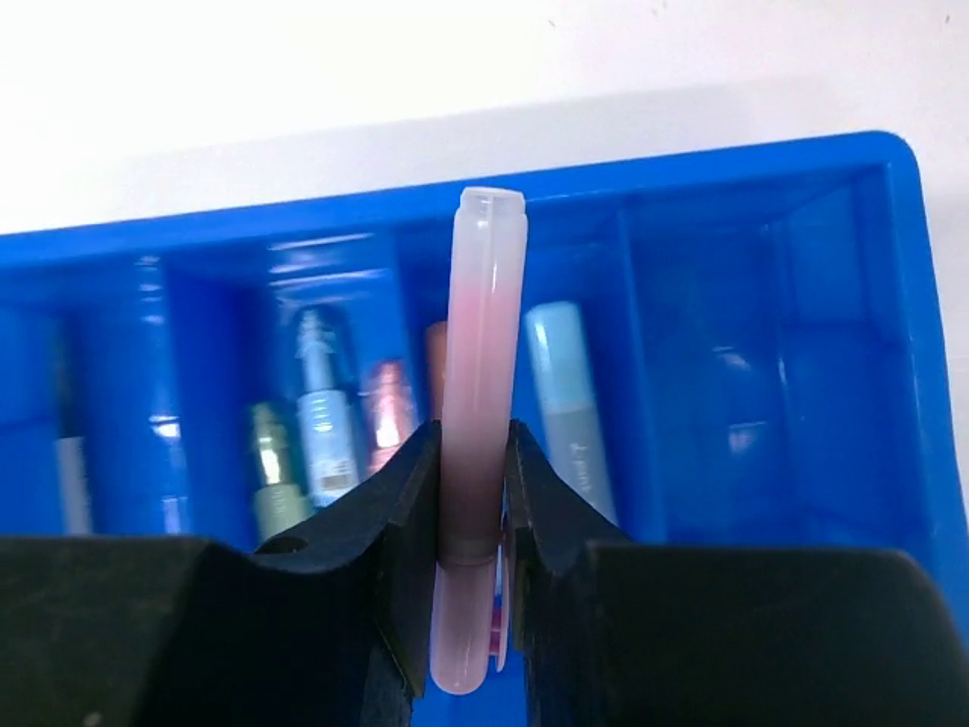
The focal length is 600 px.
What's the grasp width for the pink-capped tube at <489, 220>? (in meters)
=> Something like 0.013 m.
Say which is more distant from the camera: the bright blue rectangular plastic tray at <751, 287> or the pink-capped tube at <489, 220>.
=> The bright blue rectangular plastic tray is further away.
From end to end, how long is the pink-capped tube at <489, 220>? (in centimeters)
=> I'd put the pink-capped tube at <489, 220> at 10.7 cm.
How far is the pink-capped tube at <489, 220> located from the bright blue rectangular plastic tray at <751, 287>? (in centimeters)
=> They're about 19.4 cm apart.
